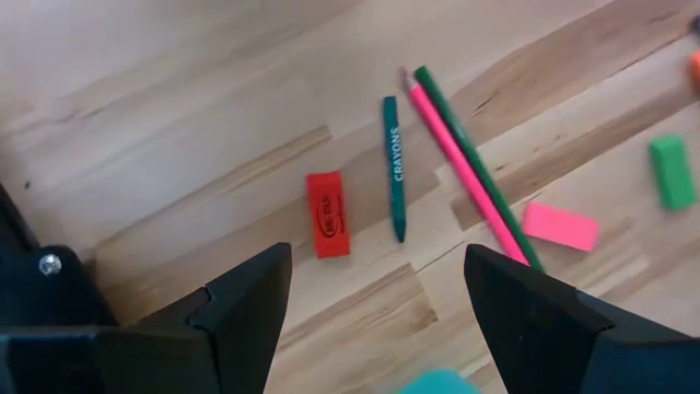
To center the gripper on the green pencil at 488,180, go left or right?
Right
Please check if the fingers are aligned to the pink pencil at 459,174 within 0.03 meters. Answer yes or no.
No
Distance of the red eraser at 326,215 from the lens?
0.212 meters
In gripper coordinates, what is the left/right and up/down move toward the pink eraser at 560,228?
Right by 0.129 meters, down by 0.043 meters
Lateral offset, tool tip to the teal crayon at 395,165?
Right by 0.015 meters
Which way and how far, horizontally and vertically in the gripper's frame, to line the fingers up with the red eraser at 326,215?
Left by 0.026 meters, down by 0.025 meters
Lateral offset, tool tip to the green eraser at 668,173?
Right by 0.206 meters
